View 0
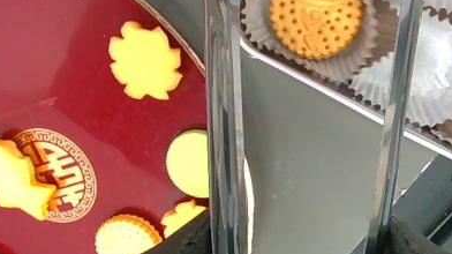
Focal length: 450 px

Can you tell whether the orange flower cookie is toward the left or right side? Left.
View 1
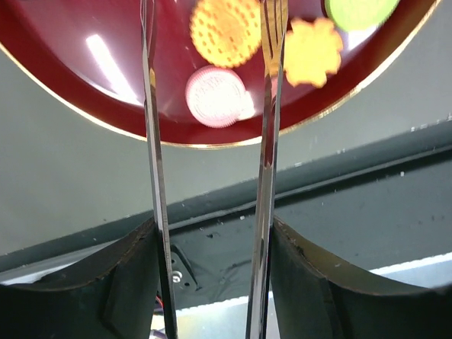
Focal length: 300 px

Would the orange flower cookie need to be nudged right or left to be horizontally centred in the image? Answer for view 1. Left.
